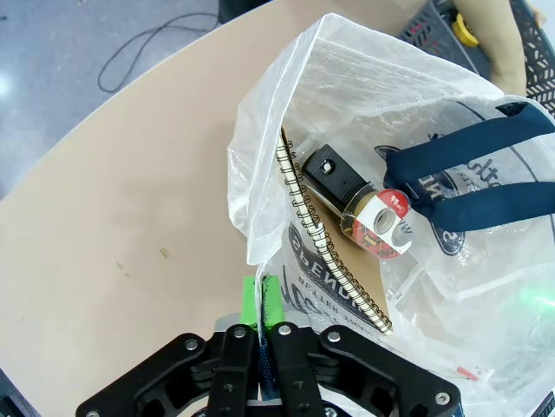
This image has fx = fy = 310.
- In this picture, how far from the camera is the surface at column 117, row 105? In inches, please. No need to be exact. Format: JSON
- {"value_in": 12}
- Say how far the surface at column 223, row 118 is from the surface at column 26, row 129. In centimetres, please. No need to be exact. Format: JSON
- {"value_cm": 129}
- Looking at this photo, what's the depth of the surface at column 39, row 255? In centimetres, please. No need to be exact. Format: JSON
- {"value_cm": 31}
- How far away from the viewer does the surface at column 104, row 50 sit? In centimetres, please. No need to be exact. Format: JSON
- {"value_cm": 107}
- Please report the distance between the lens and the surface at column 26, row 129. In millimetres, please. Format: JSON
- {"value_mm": 1036}
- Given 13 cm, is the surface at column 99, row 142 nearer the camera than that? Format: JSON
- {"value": false}
